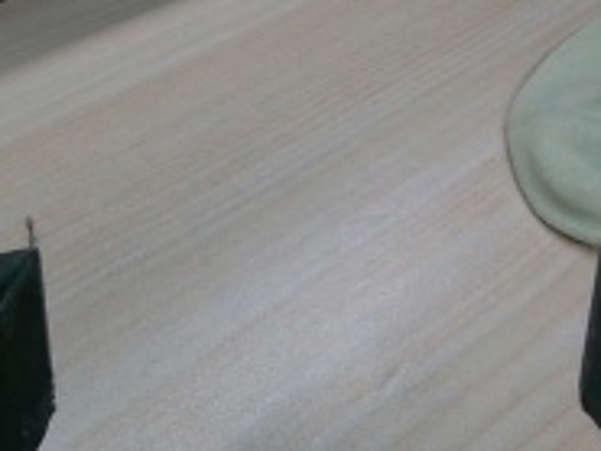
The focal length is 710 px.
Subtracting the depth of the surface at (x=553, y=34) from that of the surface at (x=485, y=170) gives -4 cm.
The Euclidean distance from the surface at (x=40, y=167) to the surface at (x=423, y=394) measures 11 cm.
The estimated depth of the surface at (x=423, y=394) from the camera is 15 cm.
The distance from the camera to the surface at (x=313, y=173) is 18 cm.
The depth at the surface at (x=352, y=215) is 18 cm.
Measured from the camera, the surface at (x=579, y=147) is 20 cm away.
